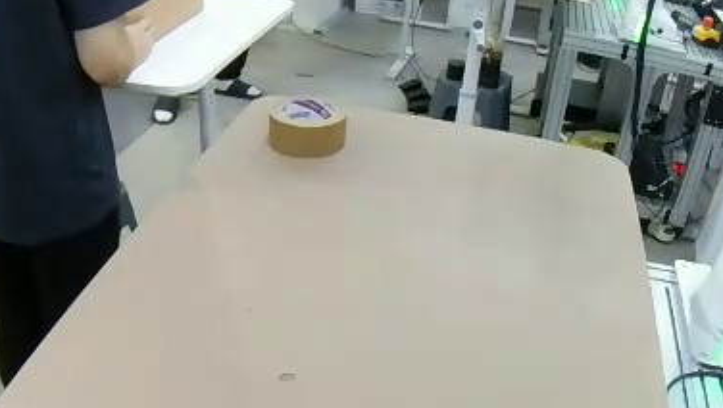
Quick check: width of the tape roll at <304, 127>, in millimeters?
103 mm

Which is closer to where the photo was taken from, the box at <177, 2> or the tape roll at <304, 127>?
the tape roll

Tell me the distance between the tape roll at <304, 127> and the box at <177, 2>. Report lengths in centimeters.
66.3 cm

